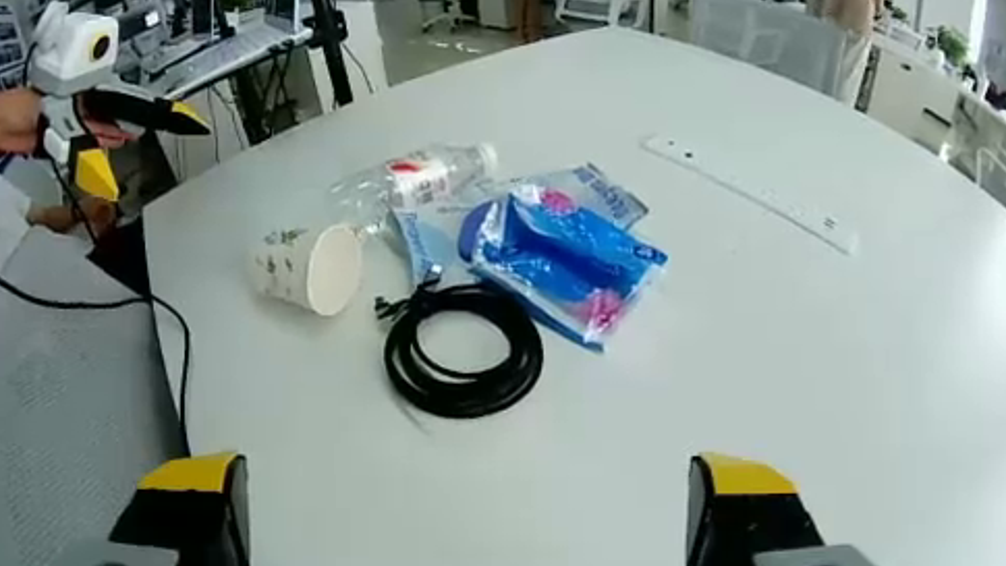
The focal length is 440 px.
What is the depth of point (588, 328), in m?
0.300
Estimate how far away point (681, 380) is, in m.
0.264
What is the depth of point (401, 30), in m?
4.291
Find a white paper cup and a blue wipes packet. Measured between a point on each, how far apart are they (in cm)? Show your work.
White paper cup: pixel (308, 268), depth ≈ 31.3 cm
Blue wipes packet: pixel (571, 266), depth ≈ 32.3 cm
Gap in the image plane ≈ 19.7 cm
Depth gap = 32.3 - 31.3 = 1.0 cm
Total distance = √(gap in the image plane² + depth gap²) = √(19.7² + 1.0²) = 19.7 cm
